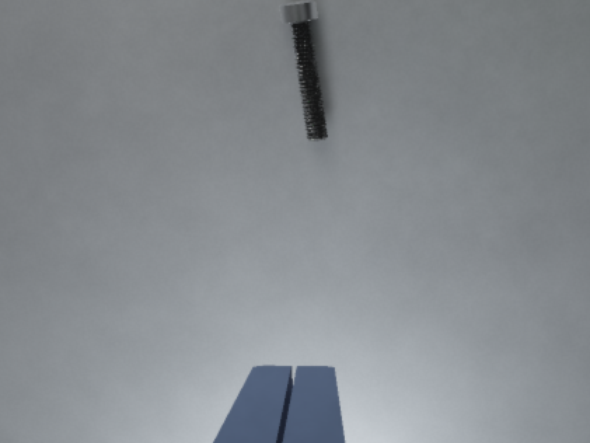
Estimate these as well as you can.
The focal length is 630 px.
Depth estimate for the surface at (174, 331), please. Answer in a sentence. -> Looking through the camera, the surface at (174, 331) is about 7.9 inches away.
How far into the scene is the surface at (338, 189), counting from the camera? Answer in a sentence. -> The distance between the lens and the surface at (338, 189) is 7.0 inches.
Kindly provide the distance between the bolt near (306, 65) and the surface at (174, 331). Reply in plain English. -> Straight-line distance, the bolt near (306, 65) to the surface at (174, 331): 3.7 inches.
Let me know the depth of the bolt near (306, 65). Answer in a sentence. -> The image puts the bolt near (306, 65) at a depth of 6.4 inches.
